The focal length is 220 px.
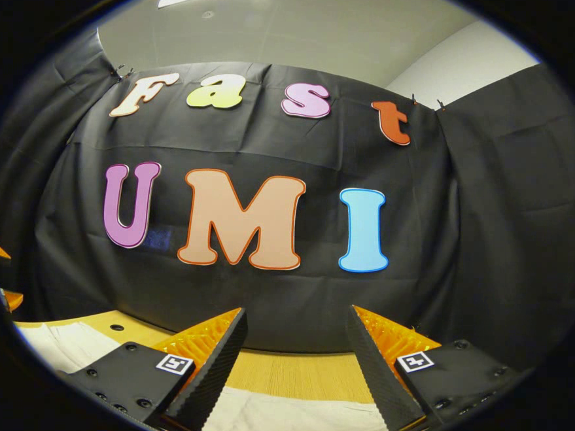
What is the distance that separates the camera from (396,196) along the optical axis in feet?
2.365

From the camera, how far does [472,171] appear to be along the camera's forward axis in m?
0.716

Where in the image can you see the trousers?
(282, 424)

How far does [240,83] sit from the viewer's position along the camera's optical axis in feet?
2.338

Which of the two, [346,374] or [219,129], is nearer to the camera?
[346,374]

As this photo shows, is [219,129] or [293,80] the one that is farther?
[293,80]

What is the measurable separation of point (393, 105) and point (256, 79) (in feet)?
2.407

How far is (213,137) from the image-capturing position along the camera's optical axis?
2.073 feet

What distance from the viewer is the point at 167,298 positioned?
557 millimetres

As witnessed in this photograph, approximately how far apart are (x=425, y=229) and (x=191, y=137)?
946 mm

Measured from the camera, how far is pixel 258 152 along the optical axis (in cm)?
64.0

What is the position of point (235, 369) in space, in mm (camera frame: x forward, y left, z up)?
(430, 159, -501)

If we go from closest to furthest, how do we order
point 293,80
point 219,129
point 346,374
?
point 346,374 → point 219,129 → point 293,80

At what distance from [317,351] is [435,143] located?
4.130 ft

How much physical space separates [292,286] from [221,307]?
0.761 ft

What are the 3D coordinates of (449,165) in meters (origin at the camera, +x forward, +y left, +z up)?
(0.846, -0.863, 0.317)

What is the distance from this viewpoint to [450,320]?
583 mm

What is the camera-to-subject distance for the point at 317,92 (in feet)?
2.533
